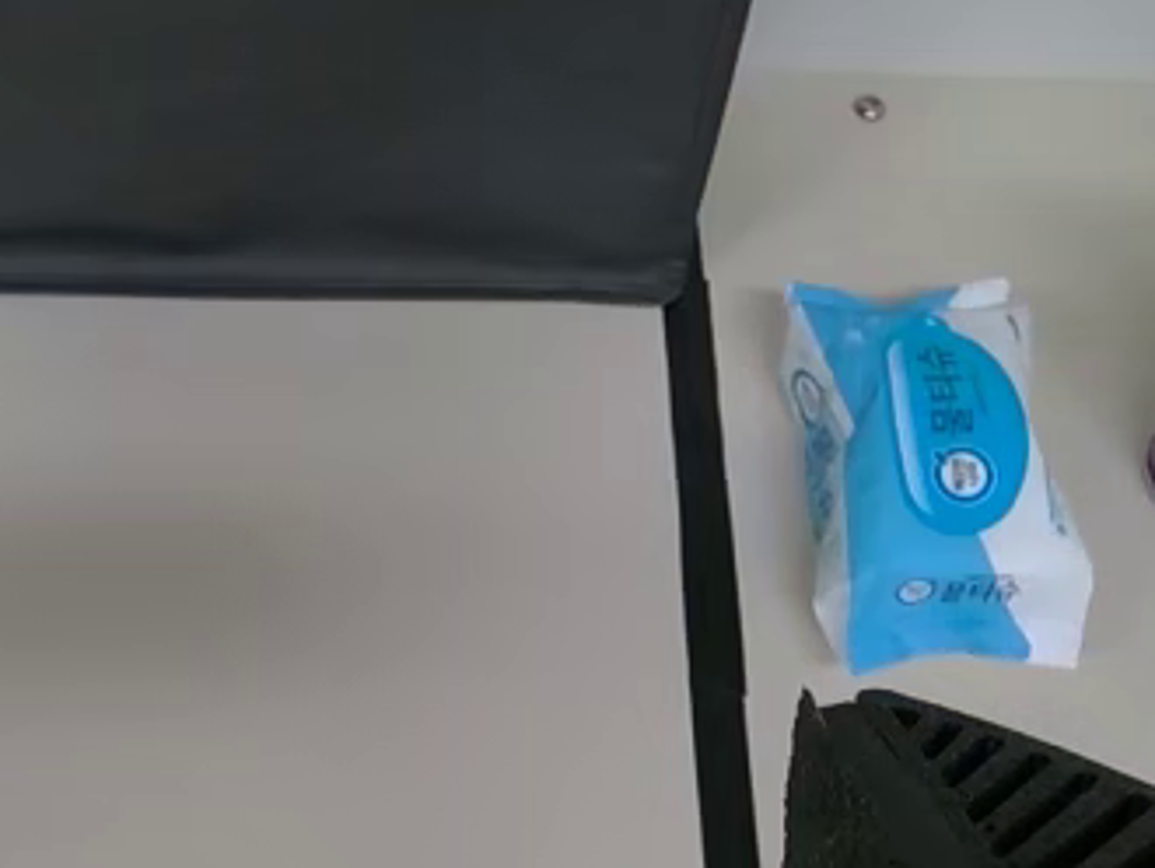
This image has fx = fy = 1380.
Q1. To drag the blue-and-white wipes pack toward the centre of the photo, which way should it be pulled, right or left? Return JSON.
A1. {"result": "left"}

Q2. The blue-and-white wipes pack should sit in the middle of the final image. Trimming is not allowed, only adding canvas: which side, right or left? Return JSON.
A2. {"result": "right"}

